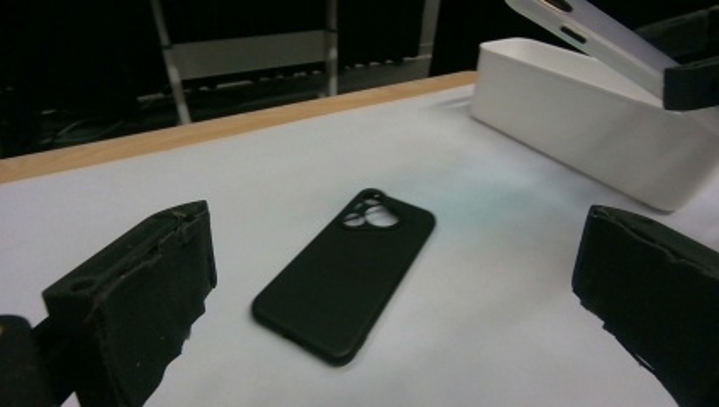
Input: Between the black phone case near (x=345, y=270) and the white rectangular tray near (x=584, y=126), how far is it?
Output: Straight line: 30.4 centimetres.
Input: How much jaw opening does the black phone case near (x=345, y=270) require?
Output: Probably around 7.2 centimetres.
